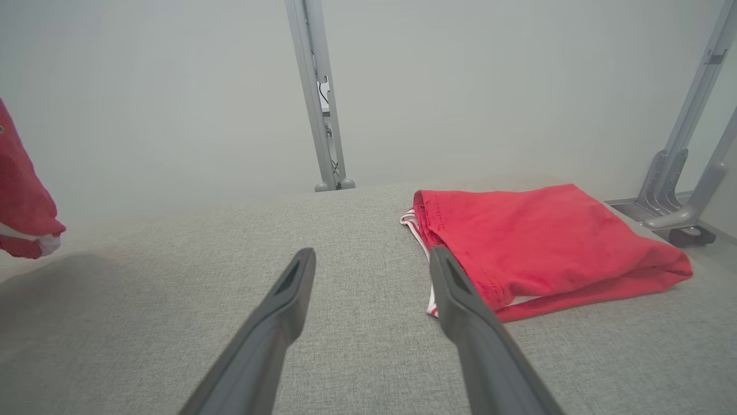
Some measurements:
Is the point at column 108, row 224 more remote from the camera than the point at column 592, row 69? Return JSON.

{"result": false}

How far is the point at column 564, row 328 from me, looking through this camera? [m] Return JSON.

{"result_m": 0.21}

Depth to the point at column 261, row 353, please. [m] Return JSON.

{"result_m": 0.06}

